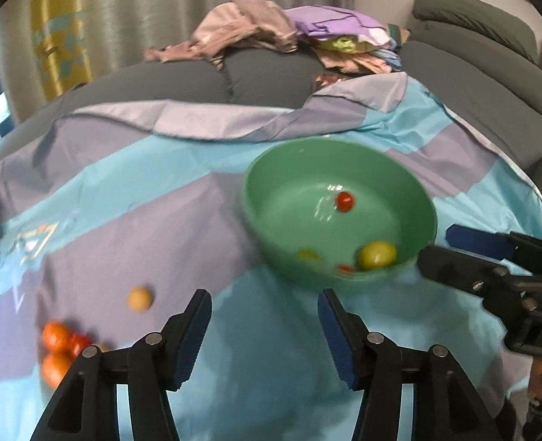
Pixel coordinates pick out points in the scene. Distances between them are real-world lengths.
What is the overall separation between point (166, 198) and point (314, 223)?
19.5 centimetres

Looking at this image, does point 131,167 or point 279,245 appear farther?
point 131,167

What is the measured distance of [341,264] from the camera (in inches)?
9.60

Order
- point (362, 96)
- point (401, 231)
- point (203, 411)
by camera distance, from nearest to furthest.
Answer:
point (203, 411)
point (401, 231)
point (362, 96)

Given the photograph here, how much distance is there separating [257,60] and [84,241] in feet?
1.748

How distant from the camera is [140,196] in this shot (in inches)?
13.02

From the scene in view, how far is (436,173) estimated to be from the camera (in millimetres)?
412

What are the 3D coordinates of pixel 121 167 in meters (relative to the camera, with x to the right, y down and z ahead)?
(-0.300, -0.111, 0.391)

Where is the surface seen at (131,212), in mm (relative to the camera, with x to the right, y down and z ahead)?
(-184, -13, 269)

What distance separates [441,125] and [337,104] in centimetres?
29.3

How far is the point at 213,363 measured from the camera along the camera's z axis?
0.170 m

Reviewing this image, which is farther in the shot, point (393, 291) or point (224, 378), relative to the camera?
point (393, 291)

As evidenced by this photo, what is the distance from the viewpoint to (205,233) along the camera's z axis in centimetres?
25.3

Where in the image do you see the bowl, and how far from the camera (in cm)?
[268,170], 27.1 cm

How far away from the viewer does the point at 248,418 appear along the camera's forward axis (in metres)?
0.122

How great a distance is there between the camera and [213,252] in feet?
0.774

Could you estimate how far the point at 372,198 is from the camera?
0.299m

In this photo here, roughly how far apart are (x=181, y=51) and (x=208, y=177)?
41.4 centimetres
